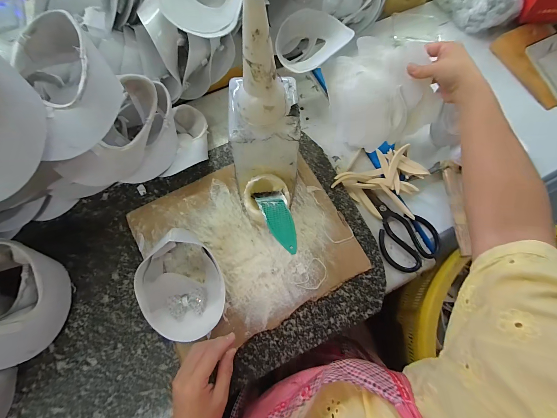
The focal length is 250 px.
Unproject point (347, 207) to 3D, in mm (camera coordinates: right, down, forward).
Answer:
(125, -3, 453)

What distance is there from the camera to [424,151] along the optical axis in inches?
21.26

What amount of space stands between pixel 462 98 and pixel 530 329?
294mm

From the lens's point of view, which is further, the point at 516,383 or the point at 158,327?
the point at 158,327

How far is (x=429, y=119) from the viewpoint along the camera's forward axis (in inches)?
17.14

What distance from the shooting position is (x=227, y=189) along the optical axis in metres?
0.447

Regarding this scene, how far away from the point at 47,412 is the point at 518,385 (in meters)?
0.557

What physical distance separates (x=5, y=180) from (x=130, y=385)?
0.314m

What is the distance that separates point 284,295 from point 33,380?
0.392m

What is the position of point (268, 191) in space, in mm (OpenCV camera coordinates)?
(-17, -29, 411)

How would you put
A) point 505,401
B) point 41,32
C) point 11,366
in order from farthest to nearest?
point 11,366 → point 41,32 → point 505,401

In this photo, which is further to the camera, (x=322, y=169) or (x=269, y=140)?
(x=322, y=169)

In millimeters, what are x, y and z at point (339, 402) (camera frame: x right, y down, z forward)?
(62, 196, 253)

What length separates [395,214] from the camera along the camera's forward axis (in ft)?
1.506

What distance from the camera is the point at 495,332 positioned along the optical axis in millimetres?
214

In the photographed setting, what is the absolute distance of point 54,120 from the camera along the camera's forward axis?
0.284 meters

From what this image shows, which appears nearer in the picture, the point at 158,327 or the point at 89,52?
the point at 89,52

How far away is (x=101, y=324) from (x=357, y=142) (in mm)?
536

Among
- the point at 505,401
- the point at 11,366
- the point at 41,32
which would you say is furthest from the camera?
the point at 11,366

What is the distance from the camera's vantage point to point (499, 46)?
57.5 cm

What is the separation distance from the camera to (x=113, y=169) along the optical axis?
370 millimetres

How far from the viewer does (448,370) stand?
0.767 feet

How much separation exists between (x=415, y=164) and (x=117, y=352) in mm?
583
